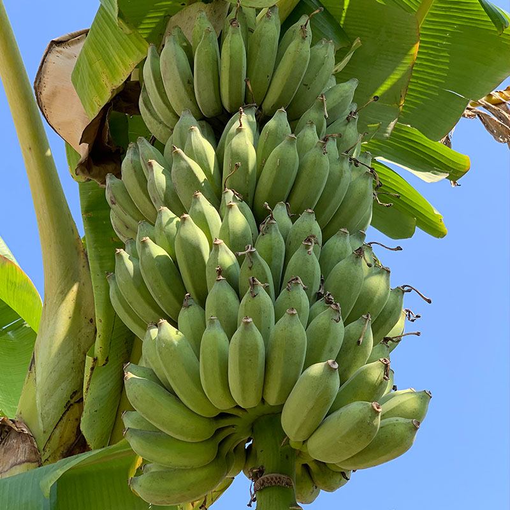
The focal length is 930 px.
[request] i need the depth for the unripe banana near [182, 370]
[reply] 0.95 m.
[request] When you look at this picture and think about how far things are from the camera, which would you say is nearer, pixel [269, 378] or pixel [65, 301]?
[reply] Pixel [269, 378].
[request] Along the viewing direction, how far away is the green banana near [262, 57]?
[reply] 1.20 m.
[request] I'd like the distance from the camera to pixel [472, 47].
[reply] 1.53 m.
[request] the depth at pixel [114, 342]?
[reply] 1.32 m.
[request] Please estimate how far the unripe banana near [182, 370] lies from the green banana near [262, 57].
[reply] 0.45 m.
